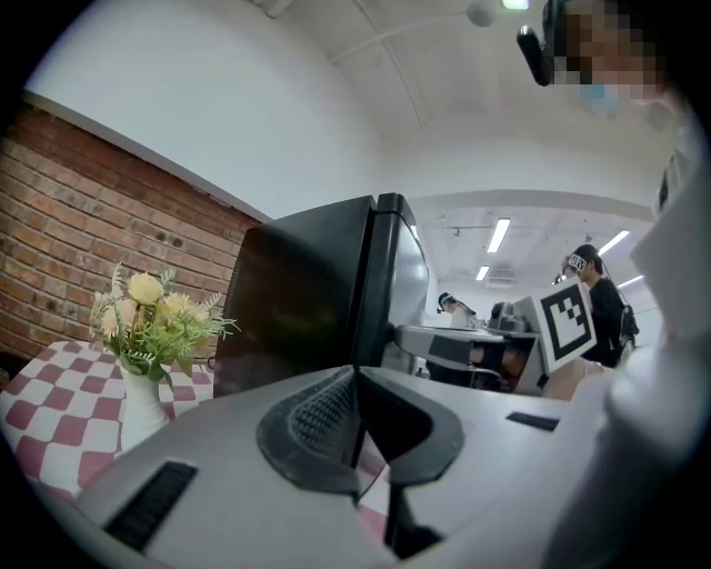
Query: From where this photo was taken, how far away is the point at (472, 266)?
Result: 441.5 cm.
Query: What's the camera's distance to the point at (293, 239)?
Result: 26.0 cm.
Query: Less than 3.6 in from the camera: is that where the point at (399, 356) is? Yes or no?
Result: No.
